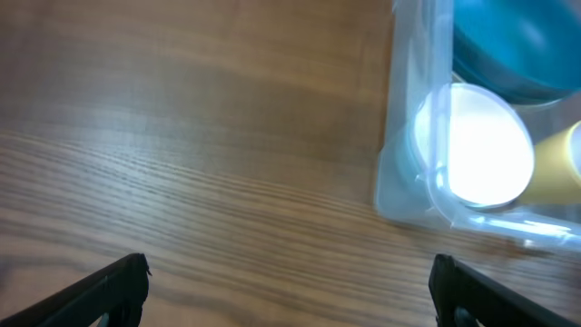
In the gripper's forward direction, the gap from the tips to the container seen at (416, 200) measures 16.1 cm.
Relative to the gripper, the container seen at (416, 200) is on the right.
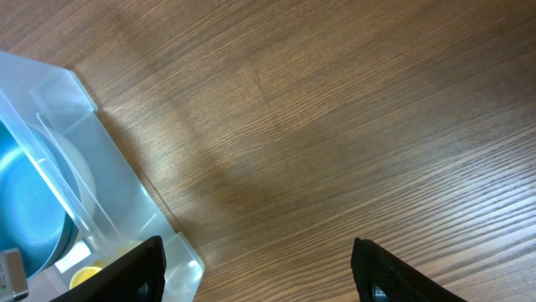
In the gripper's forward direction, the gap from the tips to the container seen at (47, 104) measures 20.9 cm.
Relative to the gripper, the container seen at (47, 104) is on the left.
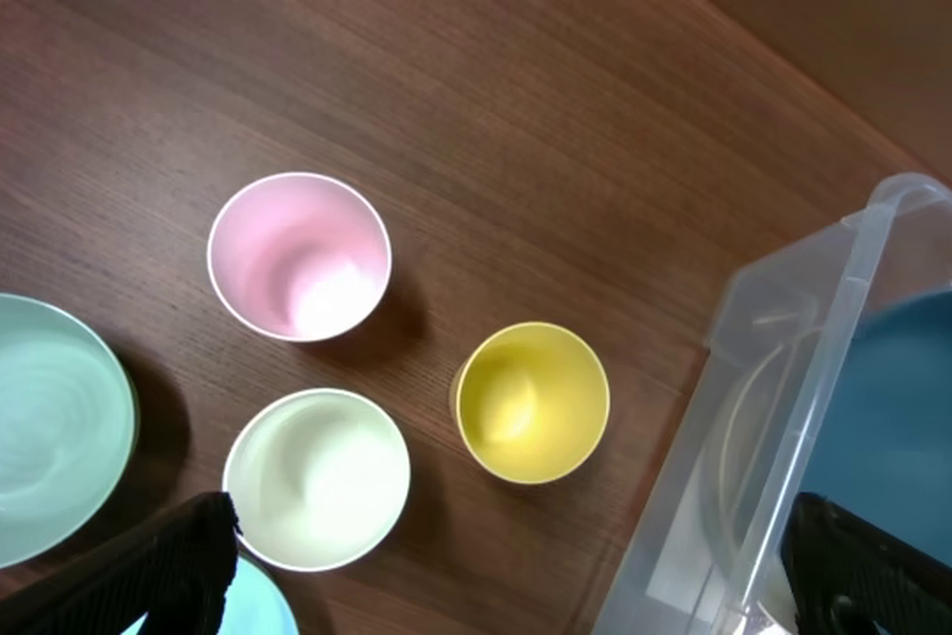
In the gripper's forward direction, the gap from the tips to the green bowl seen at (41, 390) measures 17.3 cm.
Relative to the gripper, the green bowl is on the left.
